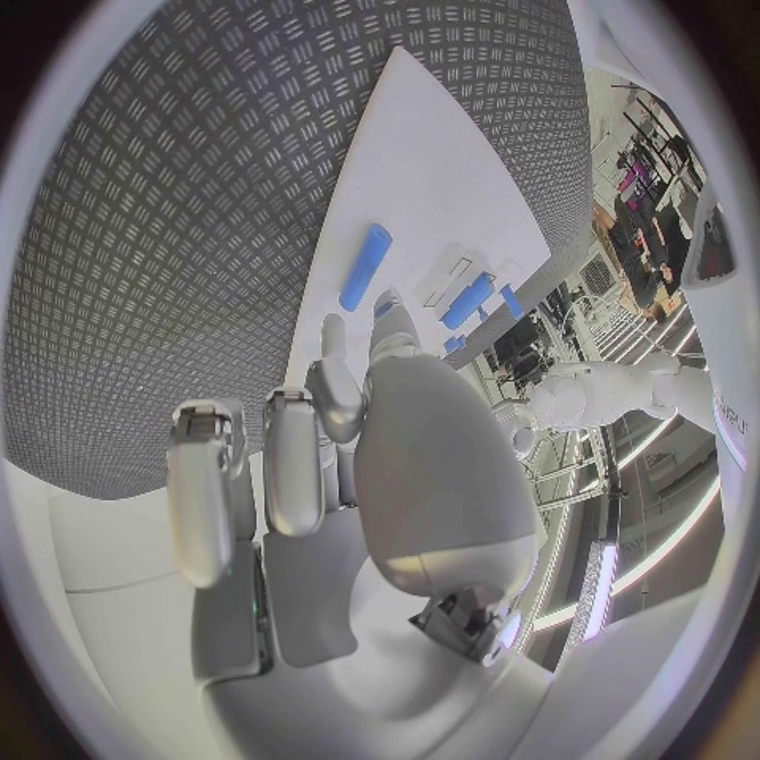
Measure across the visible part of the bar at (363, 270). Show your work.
Physical size ≈ 5.2 cm
Edges: (347, 309), (383, 228)
Apparent size = √((383 − 347)² + (309 − 228)²) = 89 px
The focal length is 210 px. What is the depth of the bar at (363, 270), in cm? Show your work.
Distance = focal length × physical size ÷ apparent size = 210 × 5.2 ÷ 89 = 12.3 cm
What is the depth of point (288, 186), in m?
0.079
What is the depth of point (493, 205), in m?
0.137
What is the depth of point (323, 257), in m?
0.122
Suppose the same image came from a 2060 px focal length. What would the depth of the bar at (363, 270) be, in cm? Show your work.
Distance = focal length × physical size ÷ apparent size = 2060 × 5.2 ÷ 89 = 120.4 cm
